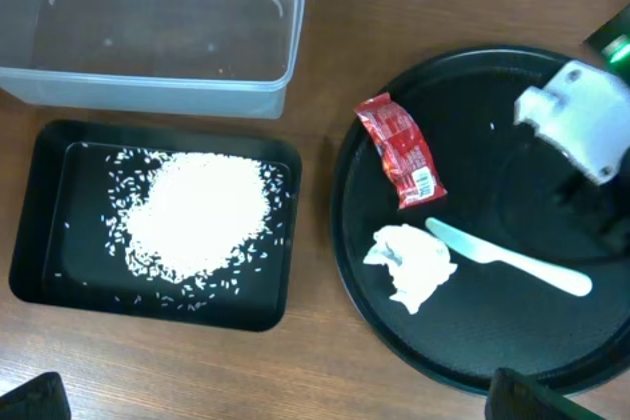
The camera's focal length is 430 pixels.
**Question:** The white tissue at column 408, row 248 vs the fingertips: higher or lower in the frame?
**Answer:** higher

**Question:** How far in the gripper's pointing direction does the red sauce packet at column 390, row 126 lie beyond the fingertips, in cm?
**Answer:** 36.6

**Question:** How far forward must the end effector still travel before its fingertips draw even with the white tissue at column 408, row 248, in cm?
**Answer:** 30.9

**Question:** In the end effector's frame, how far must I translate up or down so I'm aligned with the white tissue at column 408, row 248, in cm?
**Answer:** 12.3 down

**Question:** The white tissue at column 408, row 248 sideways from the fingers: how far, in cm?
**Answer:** 12.5 right

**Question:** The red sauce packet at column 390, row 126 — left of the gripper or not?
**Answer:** no

